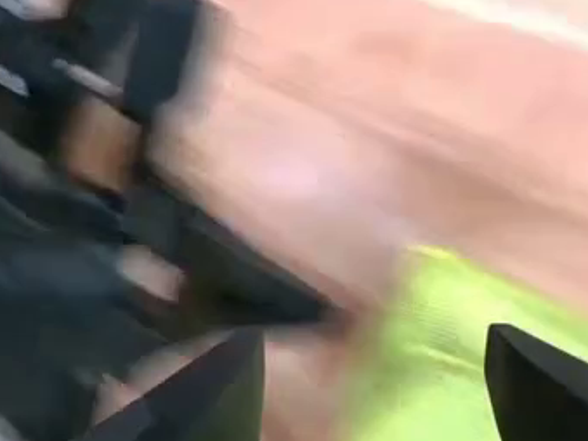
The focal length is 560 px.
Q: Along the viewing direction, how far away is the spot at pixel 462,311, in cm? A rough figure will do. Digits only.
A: 23
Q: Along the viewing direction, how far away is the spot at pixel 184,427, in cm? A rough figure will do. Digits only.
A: 6
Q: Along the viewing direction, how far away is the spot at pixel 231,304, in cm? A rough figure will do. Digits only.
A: 22
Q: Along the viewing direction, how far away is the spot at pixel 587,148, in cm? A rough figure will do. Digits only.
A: 21
